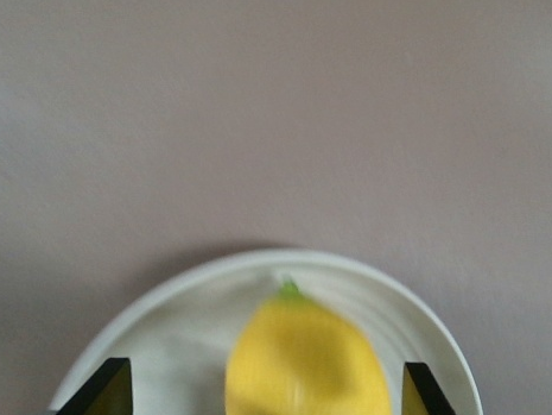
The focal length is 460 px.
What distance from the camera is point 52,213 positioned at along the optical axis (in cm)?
20.2

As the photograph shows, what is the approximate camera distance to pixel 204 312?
201mm

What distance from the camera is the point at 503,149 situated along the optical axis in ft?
0.818

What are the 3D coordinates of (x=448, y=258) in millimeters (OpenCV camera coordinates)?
(92, 27, 241)

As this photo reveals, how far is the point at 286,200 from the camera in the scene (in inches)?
8.78

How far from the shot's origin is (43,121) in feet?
0.661

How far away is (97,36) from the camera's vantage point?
207mm

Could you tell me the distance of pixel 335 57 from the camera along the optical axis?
0.753 ft

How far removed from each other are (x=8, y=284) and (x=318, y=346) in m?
0.133

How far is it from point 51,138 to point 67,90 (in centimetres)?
2.2

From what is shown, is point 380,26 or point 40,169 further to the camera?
point 380,26

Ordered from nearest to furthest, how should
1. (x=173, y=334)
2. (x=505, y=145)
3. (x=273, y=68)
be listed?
(x=173, y=334)
(x=273, y=68)
(x=505, y=145)

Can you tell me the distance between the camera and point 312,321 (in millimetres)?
178

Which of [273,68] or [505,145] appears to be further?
[505,145]

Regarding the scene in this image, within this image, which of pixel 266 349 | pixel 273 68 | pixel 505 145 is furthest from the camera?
pixel 505 145

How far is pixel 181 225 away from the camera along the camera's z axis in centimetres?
21.3

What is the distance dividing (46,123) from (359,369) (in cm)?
16.5

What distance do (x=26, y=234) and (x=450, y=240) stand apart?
0.204 metres

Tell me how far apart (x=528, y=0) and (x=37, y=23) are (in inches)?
10.06

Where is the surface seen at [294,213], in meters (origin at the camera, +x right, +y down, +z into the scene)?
(0.009, 0.003, 0.224)

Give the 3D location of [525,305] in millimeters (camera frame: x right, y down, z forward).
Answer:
(140, 55, 250)

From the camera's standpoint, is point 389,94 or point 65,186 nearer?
point 65,186

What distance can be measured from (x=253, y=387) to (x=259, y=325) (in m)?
0.023
